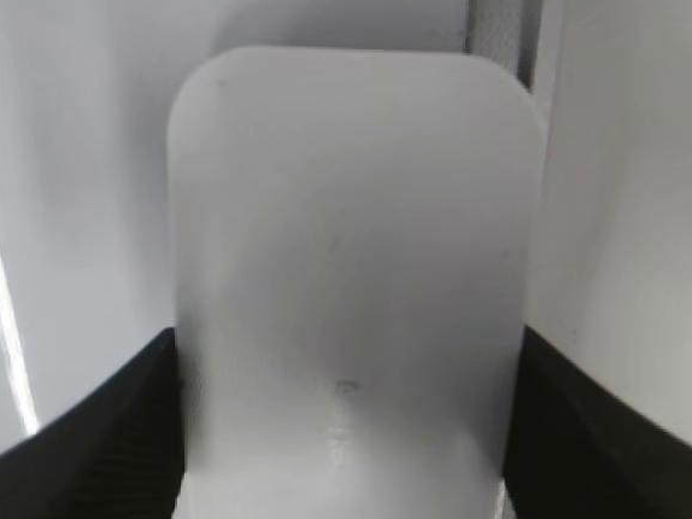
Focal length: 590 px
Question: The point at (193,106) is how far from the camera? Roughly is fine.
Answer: 4 inches

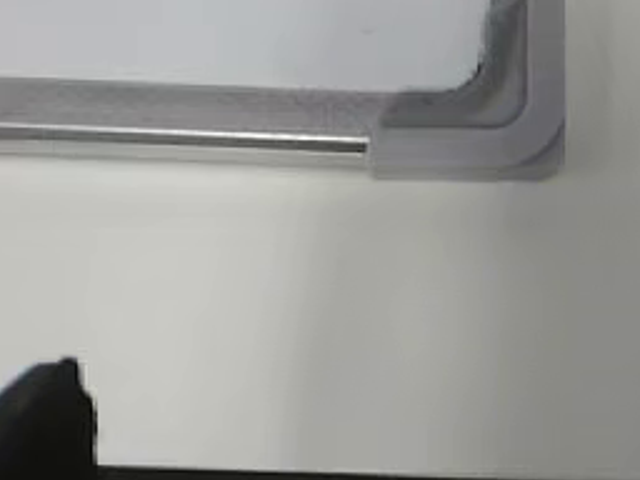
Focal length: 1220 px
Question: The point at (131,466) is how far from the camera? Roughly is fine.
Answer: 11 inches

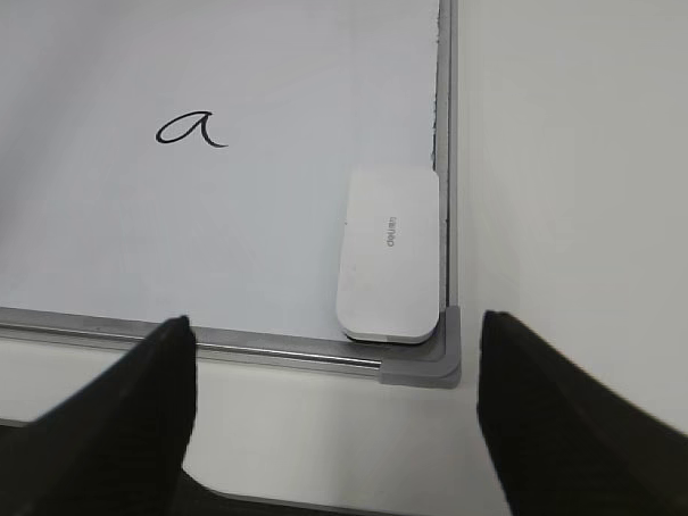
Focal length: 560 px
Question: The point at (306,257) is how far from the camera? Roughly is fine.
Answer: 15 inches

